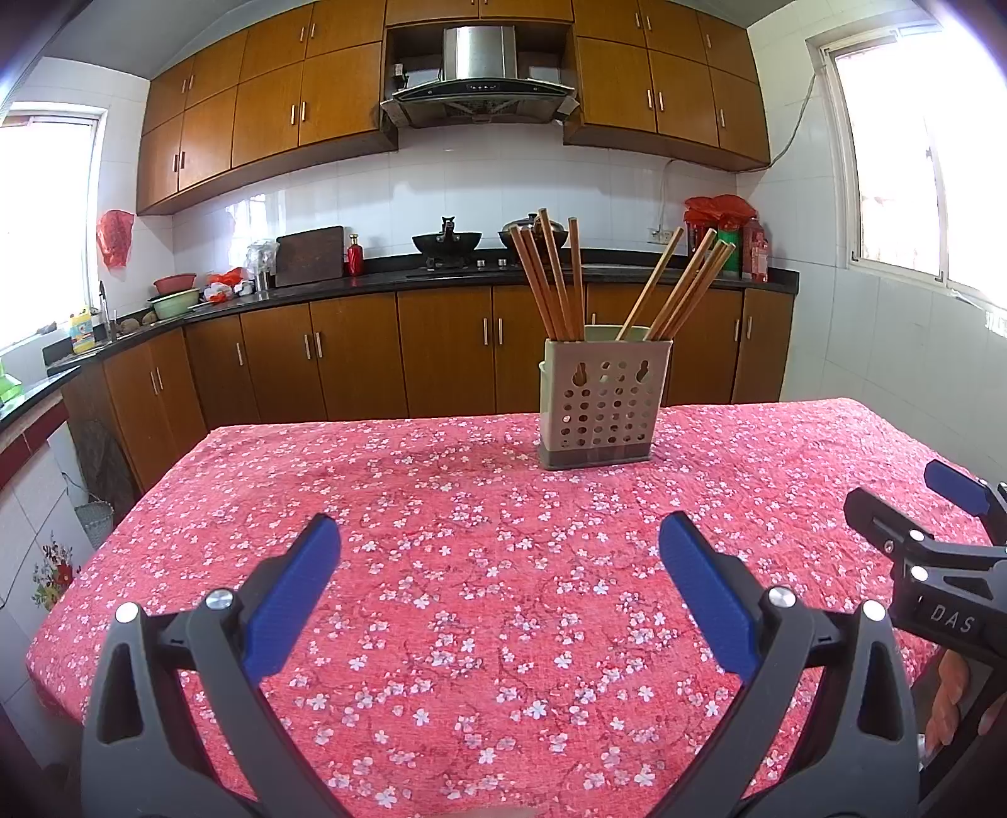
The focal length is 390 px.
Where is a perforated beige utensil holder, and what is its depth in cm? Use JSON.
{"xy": [603, 387], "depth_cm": 38.4}
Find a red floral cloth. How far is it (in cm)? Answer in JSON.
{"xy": [501, 640], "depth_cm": 22.2}
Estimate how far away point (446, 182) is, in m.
1.78
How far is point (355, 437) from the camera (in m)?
0.49
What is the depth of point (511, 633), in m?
0.23
